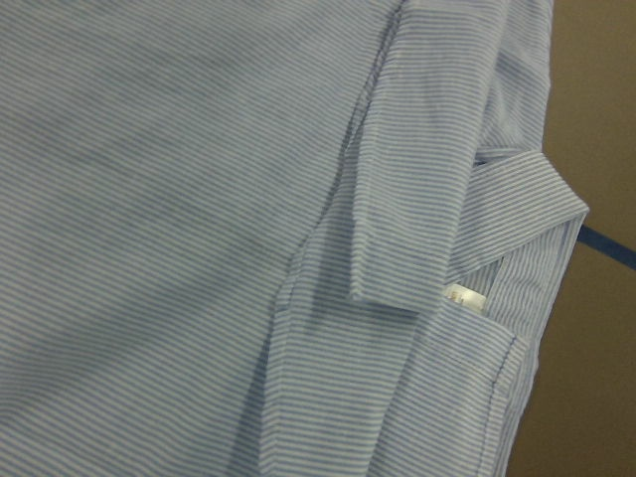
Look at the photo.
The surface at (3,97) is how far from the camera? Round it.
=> 19 centimeters
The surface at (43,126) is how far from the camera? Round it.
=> 19 centimeters
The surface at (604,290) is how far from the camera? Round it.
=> 25 centimeters
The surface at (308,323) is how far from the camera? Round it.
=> 20 centimeters
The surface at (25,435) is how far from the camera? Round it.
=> 17 centimeters
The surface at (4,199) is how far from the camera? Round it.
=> 18 centimeters
